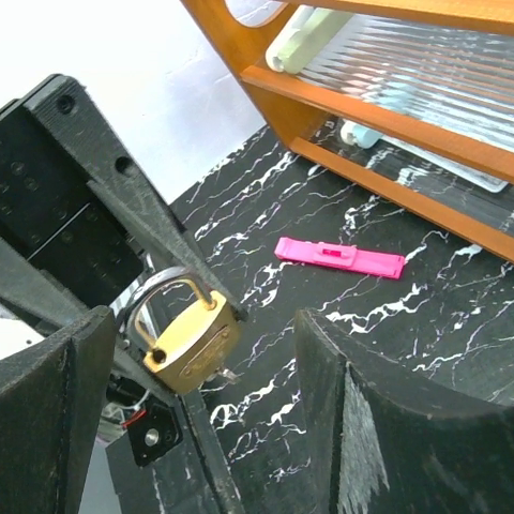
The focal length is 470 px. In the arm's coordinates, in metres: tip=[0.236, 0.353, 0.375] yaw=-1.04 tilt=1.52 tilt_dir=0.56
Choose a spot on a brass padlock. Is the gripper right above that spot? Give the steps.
Brass padlock: at (190, 350)
Spot straight below the gripper: (434, 489)
Offset right in the picture ≈ -0.016 m
Offset up in the picture ≈ -0.001 m
Picture right, in the arm's axes = (cos(yaw), sin(yaw)) = (cos(-1.04), sin(-1.04)) = (0.506, -0.862)
Picture up, in the arm's axes = (-sin(yaw), cos(yaw)) = (0.862, 0.506)
Move = offset right · picture right + offset up · picture up = -0.016 · (0.506, -0.862) + (-0.001) · (0.862, 0.506) = (-0.009, 0.013) m
Target = tip + move = (0.236, 0.353) + (-0.009, 0.013) = (0.227, 0.366) m
Distance to move = √((-0.009)² + 0.013²) = 0.016 m
Lined up (within 0.02 m)? 0.016 < 0.02, so yes
